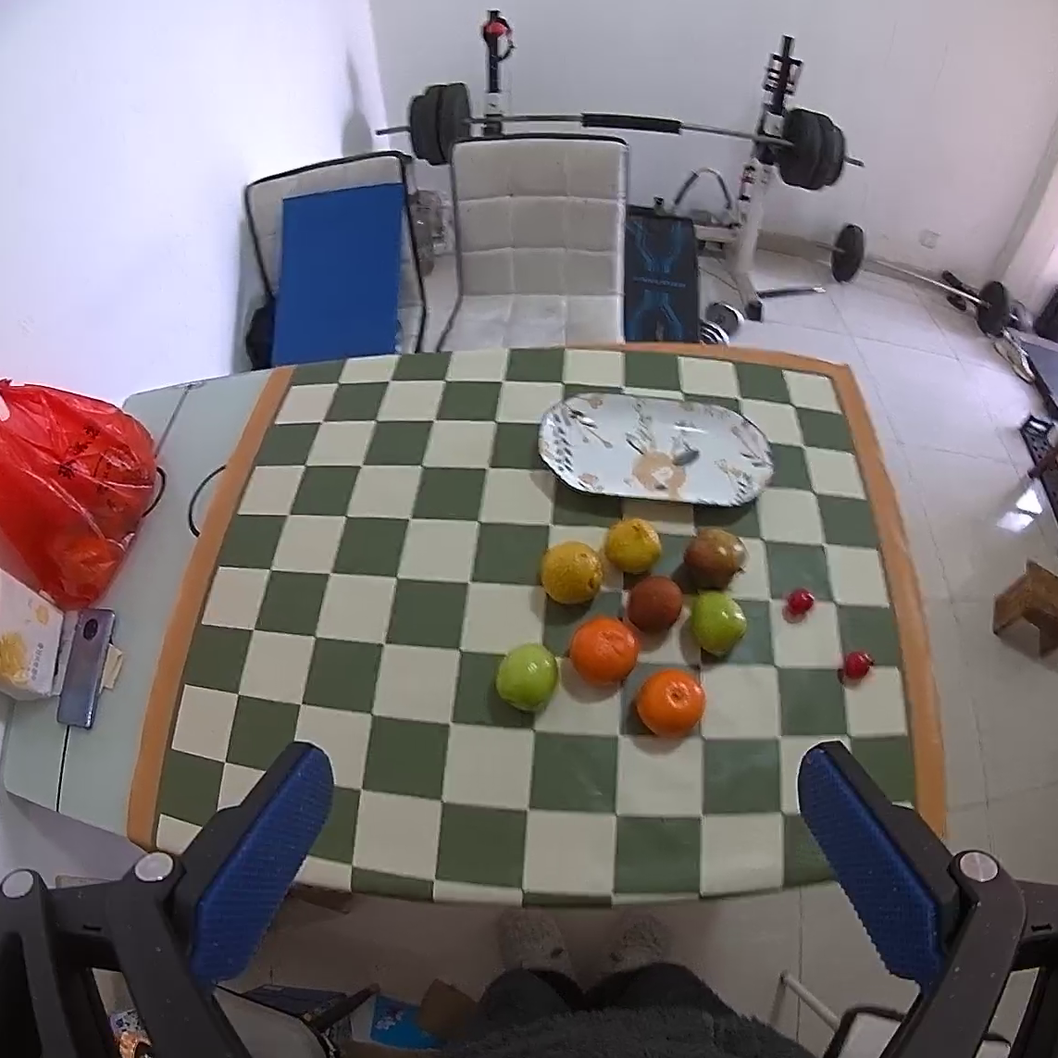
1. For a product photo, which of the floral plate seen at 628,445 or the green apple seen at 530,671 would fit in the smaller light tent?
the green apple
2. Suppose the right arm holds the green apple and the left arm holds the floral plate seen at 628,445, each across its width. Which arm has its fingers farther apart, right arm or left arm?
left arm
